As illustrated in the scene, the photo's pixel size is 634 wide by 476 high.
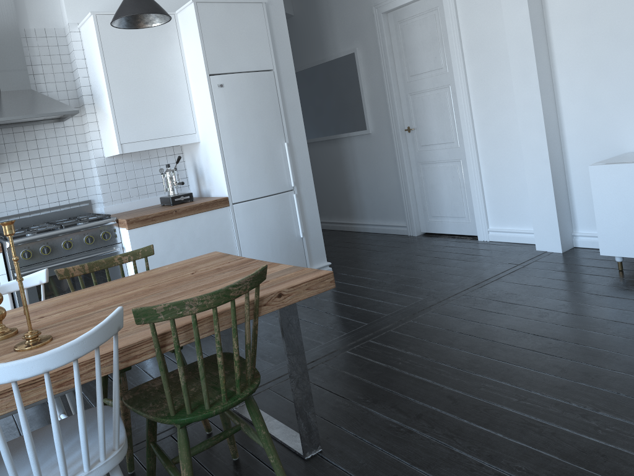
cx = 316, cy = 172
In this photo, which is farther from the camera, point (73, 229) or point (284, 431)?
point (73, 229)

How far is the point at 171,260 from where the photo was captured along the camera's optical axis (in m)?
3.88

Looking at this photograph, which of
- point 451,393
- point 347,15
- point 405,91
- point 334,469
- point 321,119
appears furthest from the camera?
point 321,119

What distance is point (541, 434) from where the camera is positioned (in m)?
2.02

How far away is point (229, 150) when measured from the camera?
13.7ft

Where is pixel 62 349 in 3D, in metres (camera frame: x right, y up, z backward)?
(-0.64, -0.44, -1.37)

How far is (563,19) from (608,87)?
2.04ft

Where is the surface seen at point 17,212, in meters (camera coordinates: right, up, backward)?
(-2.24, -0.29, -4.07)

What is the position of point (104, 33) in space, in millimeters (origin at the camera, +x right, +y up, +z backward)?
(-1554, 1016, -3984)

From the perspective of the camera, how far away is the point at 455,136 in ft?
17.2

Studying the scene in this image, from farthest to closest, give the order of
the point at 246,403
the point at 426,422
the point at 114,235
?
the point at 114,235, the point at 426,422, the point at 246,403

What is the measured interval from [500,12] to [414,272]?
2.28m

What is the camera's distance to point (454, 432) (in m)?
2.12

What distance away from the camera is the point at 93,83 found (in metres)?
4.23

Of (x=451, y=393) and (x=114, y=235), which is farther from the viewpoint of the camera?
(x=114, y=235)

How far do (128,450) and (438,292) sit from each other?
90.7 inches

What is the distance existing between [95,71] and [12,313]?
235cm

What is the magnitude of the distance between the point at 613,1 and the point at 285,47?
2483 millimetres

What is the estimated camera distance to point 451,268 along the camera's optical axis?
14.3 ft

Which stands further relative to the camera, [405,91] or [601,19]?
[405,91]

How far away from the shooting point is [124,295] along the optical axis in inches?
88.3

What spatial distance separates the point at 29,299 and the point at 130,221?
0.78 metres

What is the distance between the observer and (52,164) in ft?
13.8
